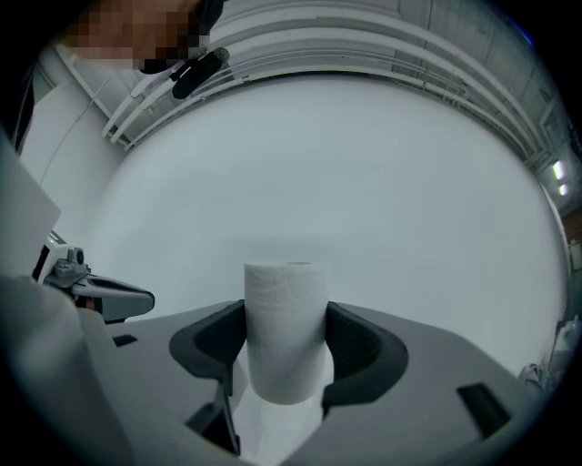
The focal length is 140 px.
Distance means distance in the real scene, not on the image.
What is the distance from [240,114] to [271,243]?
27.13 inches

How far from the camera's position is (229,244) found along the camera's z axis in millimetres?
292

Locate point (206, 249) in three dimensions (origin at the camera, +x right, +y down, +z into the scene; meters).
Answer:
(-0.200, 0.040, 0.297)

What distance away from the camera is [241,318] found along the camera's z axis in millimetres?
85

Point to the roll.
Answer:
(283, 336)

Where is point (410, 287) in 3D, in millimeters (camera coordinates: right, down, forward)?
(235, 106, 209)

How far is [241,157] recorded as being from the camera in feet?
1.282

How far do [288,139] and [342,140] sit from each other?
0.167 meters

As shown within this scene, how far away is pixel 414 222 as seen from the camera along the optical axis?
9.66 inches

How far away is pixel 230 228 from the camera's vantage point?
1.002 ft

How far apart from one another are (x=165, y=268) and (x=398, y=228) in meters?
0.595

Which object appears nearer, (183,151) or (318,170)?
(318,170)

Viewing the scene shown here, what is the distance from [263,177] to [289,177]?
7.2 cm

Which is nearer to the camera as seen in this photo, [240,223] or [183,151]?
[240,223]

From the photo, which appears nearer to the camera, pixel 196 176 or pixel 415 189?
pixel 415 189

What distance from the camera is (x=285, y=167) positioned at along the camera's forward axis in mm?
346

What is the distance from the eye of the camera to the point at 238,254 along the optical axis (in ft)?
0.922

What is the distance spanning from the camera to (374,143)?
339 mm
